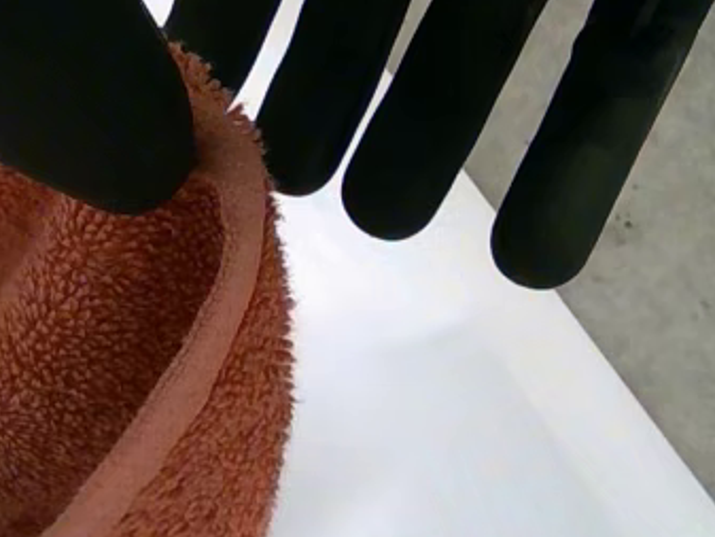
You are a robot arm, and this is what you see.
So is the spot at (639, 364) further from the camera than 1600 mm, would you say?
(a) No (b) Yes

(a) No

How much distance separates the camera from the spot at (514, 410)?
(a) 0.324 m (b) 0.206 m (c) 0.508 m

(c) 0.508 m

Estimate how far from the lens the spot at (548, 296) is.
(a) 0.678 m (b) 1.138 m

(a) 0.678 m

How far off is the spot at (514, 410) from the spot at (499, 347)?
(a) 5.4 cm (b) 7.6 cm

(a) 5.4 cm

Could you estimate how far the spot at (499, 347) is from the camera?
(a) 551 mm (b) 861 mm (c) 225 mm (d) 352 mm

(a) 551 mm

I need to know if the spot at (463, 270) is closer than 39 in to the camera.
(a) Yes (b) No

(a) Yes

